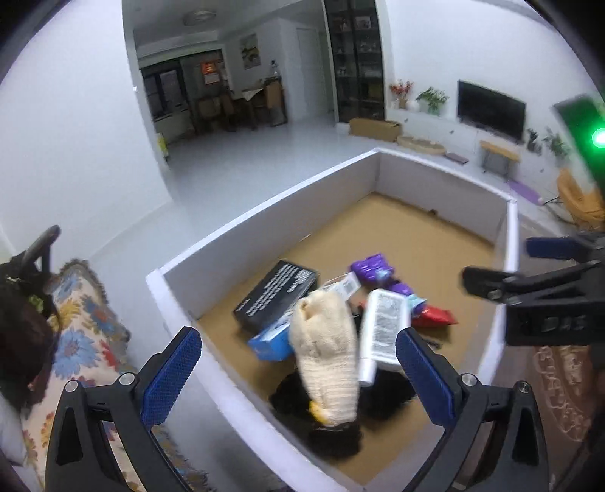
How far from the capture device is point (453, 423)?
47mm

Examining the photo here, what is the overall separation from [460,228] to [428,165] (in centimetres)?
13.3

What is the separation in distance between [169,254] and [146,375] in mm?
1656

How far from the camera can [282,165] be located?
218.4cm

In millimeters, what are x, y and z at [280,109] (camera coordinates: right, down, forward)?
(-276, -2525, 3269)

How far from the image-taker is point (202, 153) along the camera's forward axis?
2955 mm

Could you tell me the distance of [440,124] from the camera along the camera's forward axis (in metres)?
2.035

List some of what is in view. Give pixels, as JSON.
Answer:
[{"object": "green indicator light", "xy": [599, 138]}]

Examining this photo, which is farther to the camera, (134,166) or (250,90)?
(250,90)

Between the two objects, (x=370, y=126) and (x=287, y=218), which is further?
(x=370, y=126)

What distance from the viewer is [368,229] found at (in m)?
0.390

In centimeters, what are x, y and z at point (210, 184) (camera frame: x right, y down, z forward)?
(-88.1, -79.3, 218.1)

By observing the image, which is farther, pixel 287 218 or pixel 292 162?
pixel 292 162

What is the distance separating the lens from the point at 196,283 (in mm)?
284

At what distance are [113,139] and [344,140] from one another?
8.531ft

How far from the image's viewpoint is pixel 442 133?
6.857ft

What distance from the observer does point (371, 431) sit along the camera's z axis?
0.560 ft

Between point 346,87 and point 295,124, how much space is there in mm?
995
